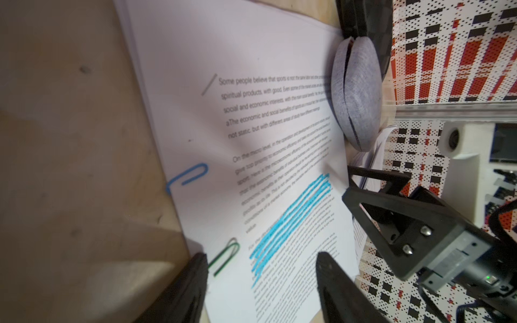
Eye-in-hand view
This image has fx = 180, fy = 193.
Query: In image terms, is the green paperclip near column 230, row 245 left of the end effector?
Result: Yes
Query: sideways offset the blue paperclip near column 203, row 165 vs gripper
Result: Around 2.9 centimeters to the left.
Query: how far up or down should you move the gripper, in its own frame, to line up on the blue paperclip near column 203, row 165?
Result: It's 4.4 centimeters up in the gripper's frame.
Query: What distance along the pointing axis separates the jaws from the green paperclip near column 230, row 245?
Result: I'd say 1.7 centimeters.
